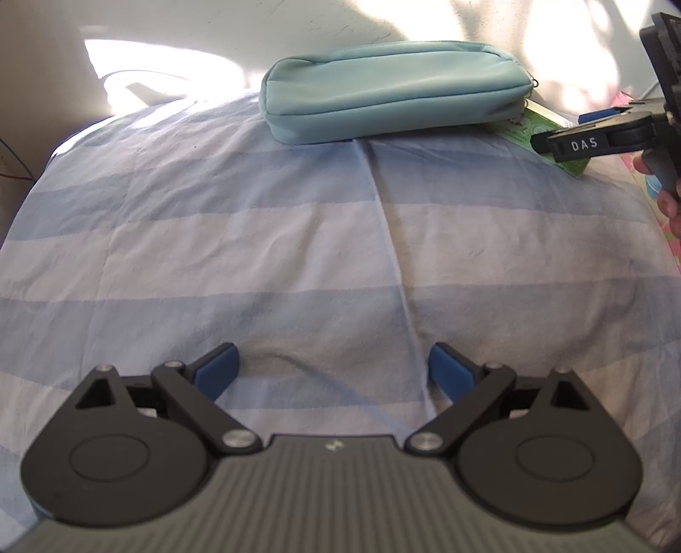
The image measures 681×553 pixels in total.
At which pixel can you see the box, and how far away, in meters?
(527, 127), 0.213 meters

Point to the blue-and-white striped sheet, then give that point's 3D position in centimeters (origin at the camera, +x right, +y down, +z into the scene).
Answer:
(255, 255), at (-4.4, -1.1, 18.1)

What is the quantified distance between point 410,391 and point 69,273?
9.52 inches

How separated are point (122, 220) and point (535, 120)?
0.338 m

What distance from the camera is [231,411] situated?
139 millimetres

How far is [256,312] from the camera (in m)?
0.164

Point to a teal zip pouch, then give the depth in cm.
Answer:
(391, 89), 19.1 cm

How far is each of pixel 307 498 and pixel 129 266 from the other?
19.0 centimetres

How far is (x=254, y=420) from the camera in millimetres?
137

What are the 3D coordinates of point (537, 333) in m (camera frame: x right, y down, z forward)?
(0.119, 0.035, 0.155)

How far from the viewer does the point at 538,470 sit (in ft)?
0.143

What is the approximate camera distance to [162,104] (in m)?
0.281

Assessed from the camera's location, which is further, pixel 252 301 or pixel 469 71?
pixel 469 71

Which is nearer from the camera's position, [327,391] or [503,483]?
[503,483]

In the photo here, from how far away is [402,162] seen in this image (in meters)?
0.220

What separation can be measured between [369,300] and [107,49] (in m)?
0.355

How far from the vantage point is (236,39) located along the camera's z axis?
23.6cm

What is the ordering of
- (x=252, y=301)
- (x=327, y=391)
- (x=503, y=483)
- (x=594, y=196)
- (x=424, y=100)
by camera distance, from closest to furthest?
(x=503, y=483), (x=327, y=391), (x=252, y=301), (x=424, y=100), (x=594, y=196)

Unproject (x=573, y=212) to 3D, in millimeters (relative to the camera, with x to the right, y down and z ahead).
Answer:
(197, -50, 201)

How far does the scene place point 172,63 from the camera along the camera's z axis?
0.799ft
